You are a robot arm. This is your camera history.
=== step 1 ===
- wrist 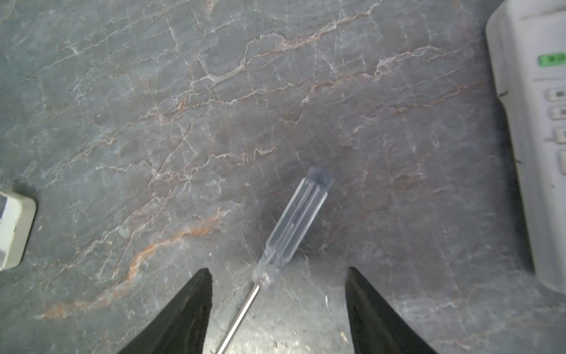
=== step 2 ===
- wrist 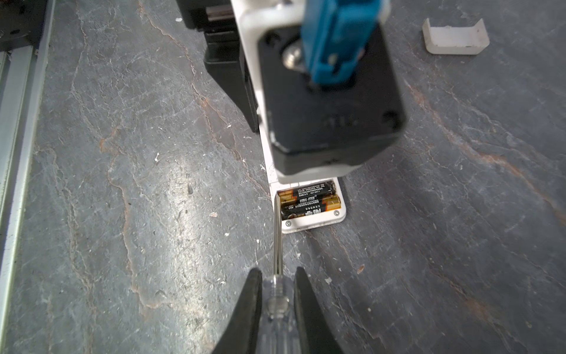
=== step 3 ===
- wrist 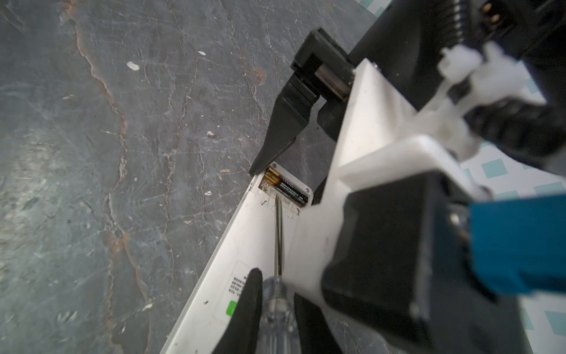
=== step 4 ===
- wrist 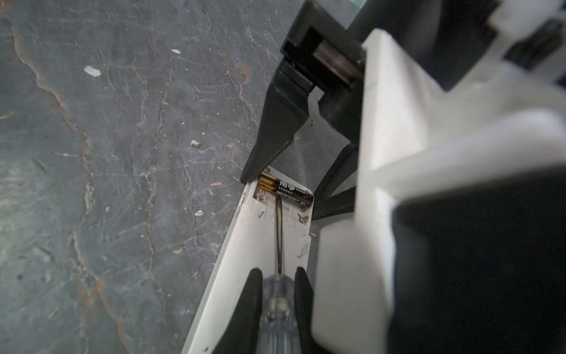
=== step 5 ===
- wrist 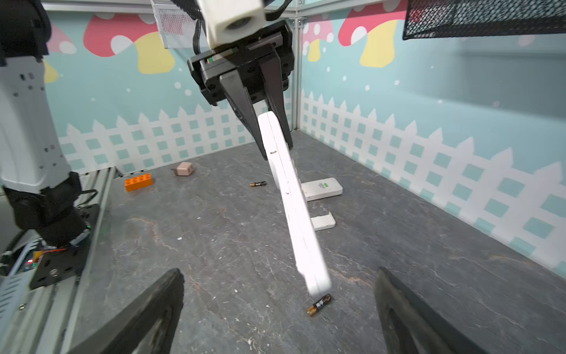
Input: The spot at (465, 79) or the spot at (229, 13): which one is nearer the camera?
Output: the spot at (229, 13)
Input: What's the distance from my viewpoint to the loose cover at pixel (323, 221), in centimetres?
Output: 43.9cm
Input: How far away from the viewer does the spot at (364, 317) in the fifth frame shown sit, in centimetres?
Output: 29.3cm
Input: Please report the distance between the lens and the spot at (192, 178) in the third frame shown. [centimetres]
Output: 14.4cm
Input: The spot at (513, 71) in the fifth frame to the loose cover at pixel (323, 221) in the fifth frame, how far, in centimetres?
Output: 42.8cm
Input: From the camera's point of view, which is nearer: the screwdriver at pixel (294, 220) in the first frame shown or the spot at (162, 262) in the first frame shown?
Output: the screwdriver at pixel (294, 220) in the first frame shown
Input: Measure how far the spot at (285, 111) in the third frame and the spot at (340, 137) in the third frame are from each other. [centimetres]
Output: 4.6cm
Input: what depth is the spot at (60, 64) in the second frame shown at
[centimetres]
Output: 22.1cm
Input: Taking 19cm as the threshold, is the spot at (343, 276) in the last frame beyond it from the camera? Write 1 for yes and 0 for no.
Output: 1
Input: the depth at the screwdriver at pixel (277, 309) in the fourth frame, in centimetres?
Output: 7.2cm
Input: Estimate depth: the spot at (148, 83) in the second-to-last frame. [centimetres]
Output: 14.0cm
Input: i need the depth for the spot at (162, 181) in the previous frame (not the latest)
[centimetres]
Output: 12.2cm
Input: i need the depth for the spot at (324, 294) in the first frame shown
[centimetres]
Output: 12.1cm
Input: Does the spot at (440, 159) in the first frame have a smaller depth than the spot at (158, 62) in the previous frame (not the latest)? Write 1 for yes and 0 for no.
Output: 1
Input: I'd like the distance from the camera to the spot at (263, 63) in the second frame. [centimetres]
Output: 4.7cm
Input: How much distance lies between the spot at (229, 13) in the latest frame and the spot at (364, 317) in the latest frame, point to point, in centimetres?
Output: 37.3cm
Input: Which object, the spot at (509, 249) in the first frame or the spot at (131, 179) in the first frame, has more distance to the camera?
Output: the spot at (131, 179) in the first frame
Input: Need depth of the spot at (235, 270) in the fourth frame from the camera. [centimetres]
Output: 12.0cm
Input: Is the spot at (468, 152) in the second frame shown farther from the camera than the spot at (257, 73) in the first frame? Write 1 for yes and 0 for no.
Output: 1
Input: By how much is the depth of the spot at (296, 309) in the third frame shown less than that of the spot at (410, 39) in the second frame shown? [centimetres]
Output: 14.8cm
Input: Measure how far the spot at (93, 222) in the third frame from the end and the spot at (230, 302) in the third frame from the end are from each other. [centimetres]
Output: 9.2cm
